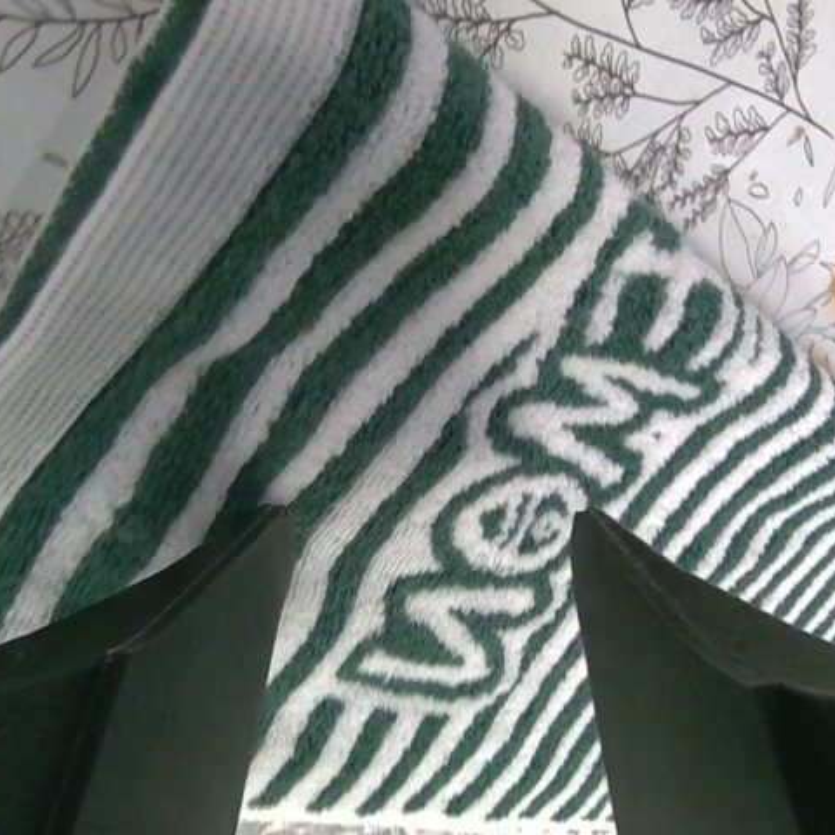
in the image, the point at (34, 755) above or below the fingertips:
Below.
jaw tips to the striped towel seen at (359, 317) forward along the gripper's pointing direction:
24 mm.
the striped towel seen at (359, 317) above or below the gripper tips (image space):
Above.
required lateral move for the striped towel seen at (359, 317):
Left.
